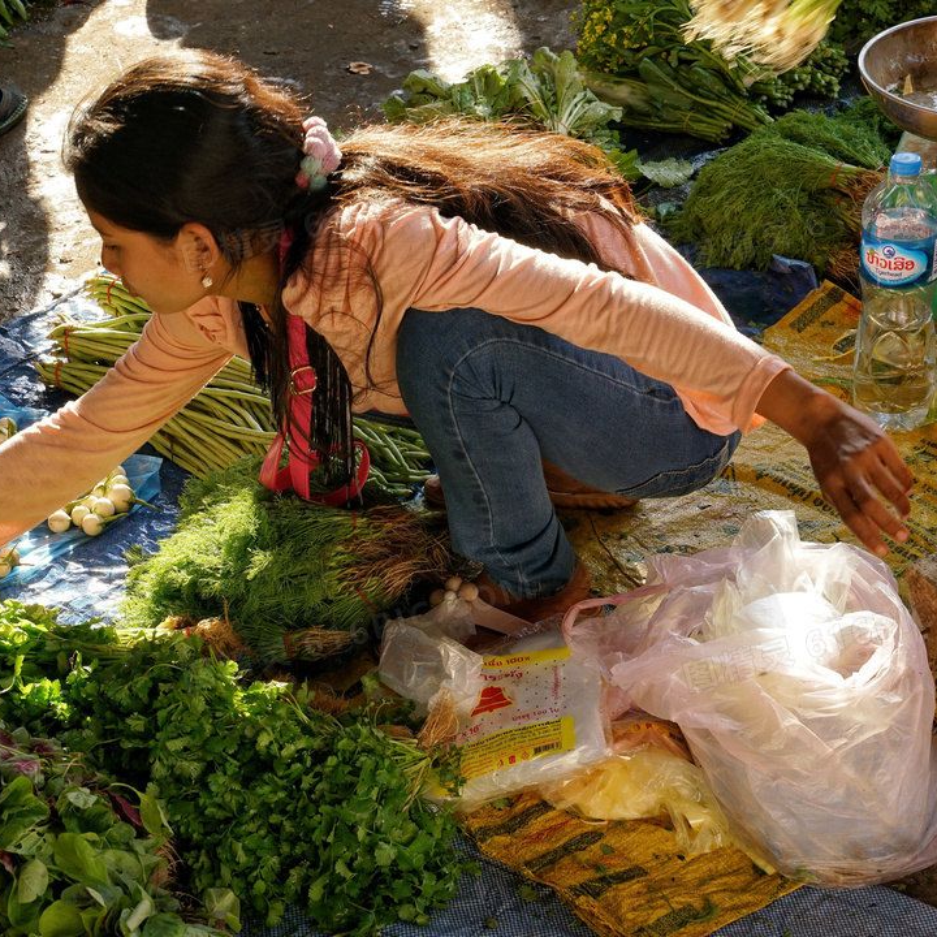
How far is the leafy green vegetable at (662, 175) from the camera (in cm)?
378.9
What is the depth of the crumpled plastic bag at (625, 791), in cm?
205.3
